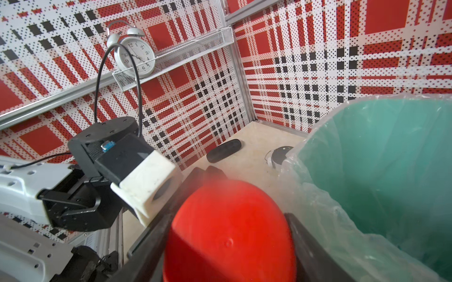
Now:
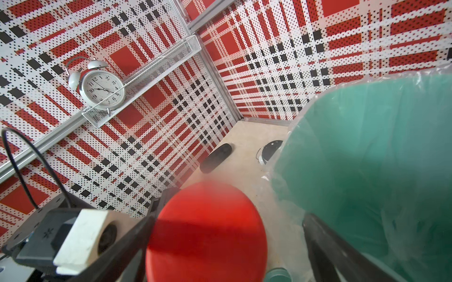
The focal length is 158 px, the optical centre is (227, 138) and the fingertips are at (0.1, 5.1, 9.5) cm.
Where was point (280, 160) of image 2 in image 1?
[303, 151]
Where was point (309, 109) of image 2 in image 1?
[338, 113]
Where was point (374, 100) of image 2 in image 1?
[405, 118]
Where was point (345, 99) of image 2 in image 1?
[376, 111]
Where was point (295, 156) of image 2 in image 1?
[317, 152]
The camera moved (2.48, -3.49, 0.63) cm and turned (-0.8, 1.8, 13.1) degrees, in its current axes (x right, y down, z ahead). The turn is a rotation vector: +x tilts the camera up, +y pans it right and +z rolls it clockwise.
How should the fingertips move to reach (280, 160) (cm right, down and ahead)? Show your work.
Match in image 1: (303, 151)
Lens distortion: small
Without the rotation = (303, 151) rotated by (0.8, -1.8, -13.1) degrees = (298, 132)
Shift in y = 132 − 160 = -28 px
Pixels from centre = 132 − 138 = -6 px
Depth = (focal length × move down − pixels from centre × move ahead) / shift = (158 × (-3.49) − (-6) × 0.63) / (-28) = (-551.42 − (-3.78)) / (-28) = -547.64 / (-28) = 19.6 cm
Right of the camera ≈ 6.5 cm
Down from the camera ≈ 2.5 cm
From the fingertips = (right, down, depth) − fingertips = (6.5, 2.5, 19.6) − (0.1, 5.1, 9.5) = (6.4, -2.6, 10.1) cm
Between the fingers? no
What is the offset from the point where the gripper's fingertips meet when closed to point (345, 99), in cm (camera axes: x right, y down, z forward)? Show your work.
Match in image 1: (376, 111)
Lens distortion: small
Without the rotation = (376, 111) rotated by (0.8, -1.8, -13.1) degrees = (358, 78)
Shift in y = 78 − 99 = -21 px
Pixels from centre = 78 − 138 = -60 px
Depth = (focal length × move down − pixels from centre × move ahead) / shift = (158 × (-3.49) − (-60) × 0.63) / (-21) = (-551.42 − (-37.8)) / (-21) = -513.62 / (-21) = 24.5 cm
Right of the camera ≈ 18.3 cm
Down from the camera ≈ -5.7 cm
From the fingertips = (right, down, depth) − fingertips = (18.3, -5.7, 24.5) − (0.1, 5.1, 9.5) = (18.2, -10.8, 15.0) cm
Between the fingers? no
